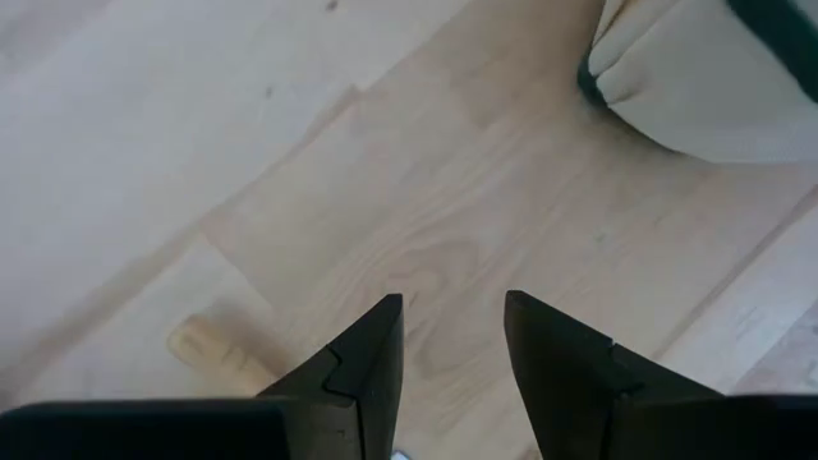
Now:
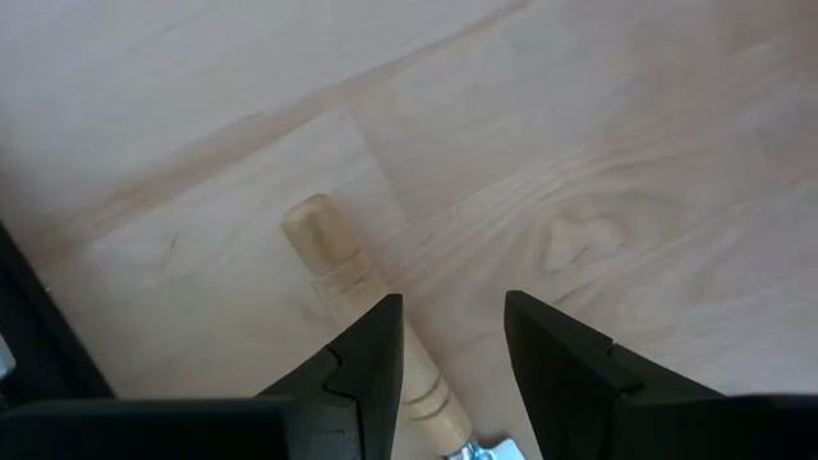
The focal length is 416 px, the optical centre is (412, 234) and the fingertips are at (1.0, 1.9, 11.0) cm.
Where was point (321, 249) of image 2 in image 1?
[202, 356]
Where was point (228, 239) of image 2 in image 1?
[129, 367]
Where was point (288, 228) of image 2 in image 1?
[172, 348]
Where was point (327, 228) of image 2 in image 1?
[201, 340]
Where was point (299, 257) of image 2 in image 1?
[189, 366]
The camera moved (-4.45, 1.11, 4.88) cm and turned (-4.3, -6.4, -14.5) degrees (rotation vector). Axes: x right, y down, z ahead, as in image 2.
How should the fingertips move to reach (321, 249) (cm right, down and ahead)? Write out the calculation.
In image 1: (202, 356)
Lens distortion: small
Without the rotation = (202, 356) rotated by (4.3, 6.4, 14.5) degrees = (241, 271)
Shift in x = 241 - 321 = -80 px
Pixels from centre = 241 - 412 = -171 px
Depth = (focal length * move right - pixels from centre * move ahead) / shift = (416 * (-4.45) - (-171) * 4.88) / (-80) = (-1851.2 - (-834.48)) / (-80) = -1016.72 / (-80) = 12.7 cm
Right of the camera = (x - centre x) * depth / focal length = (321 - 412) * 12.7 / 416 = -2.8 cm
Down from the camera = (y - centre y) * depth / focal length = (249 - 234) * 12.7 / 416 = 0.5 cm
Offset = (right, down, depth) - fingertips = (-2.8, 0.5, 12.7) - (1.0, 1.9, 11.0) = (-3.8, -1.4, 1.7) cm
Between the fingers? no
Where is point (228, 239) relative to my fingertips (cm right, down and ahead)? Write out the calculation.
In image 1: (129, 367)
Lens distortion: small
Without the rotation = (129, 367) rotated by (4.3, 6.4, 14.5) degrees = (177, 263)
Shift in x = 177 - 228 = -51 px
Pixels from centre = 177 - 412 = -235 px
Depth = (focal length * move right - pixels from centre * move ahead) / shift = (416 * (-4.45) - (-235) * 4.88) / (-51) = (-1851.2 - (-1146.8)) / (-51) = -704.4 / (-51) = 13.8 cm
Right of the camera = (x - centre x) * depth / focal length = (228 - 412) * 13.8 / 416 = -6.1 cm
Down from the camera = (y - centre y) * depth / focal length = (239 - 234) * 13.8 / 416 = 0.2 cm
Offset = (right, down, depth) - fingertips = (-6.1, 0.2, 13.8) - (1.0, 1.9, 11.0) = (-7.1, -1.7, 2.8) cm
Between the fingers? no
